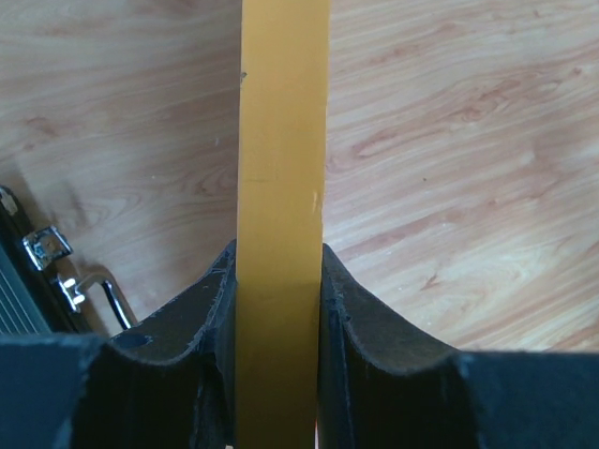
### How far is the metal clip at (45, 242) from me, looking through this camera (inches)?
13.7 inches

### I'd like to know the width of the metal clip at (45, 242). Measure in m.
0.028 metres

